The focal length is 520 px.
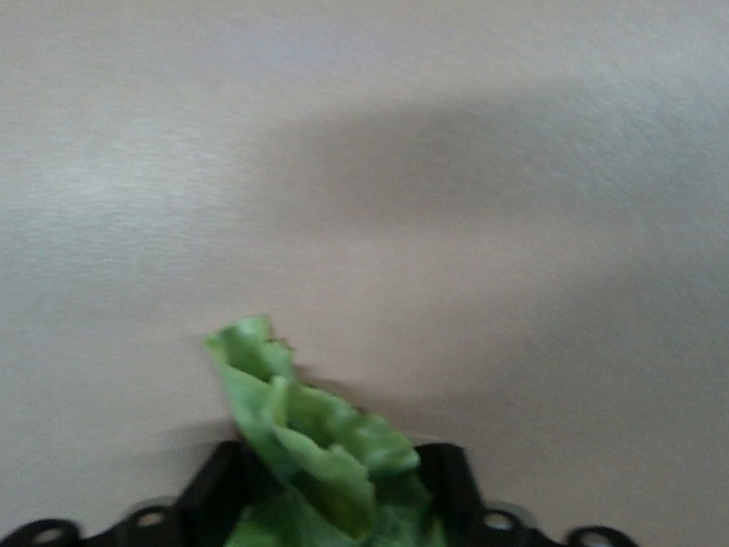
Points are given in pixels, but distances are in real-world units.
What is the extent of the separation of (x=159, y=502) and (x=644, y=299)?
0.483 feet

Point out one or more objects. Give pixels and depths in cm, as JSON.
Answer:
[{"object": "wrinkly green lettuce leaf", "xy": [310, 476], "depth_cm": 12.7}]

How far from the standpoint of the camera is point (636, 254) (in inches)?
5.46

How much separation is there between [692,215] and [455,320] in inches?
2.73

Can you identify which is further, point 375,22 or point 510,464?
point 510,464

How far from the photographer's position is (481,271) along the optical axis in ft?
0.457

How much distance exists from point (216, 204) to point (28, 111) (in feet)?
0.169

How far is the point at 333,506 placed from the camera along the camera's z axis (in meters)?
0.126

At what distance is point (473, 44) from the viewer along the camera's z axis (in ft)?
0.425

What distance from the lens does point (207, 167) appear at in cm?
13.4

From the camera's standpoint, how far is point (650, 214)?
0.137m

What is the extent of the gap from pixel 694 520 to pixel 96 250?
0.627 ft

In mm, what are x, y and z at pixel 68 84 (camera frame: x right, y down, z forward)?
(-74, -47, 131)

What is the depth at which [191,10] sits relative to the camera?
5.04 inches

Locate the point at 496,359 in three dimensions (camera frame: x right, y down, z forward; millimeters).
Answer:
(37, 24, 144)

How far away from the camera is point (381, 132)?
133 mm
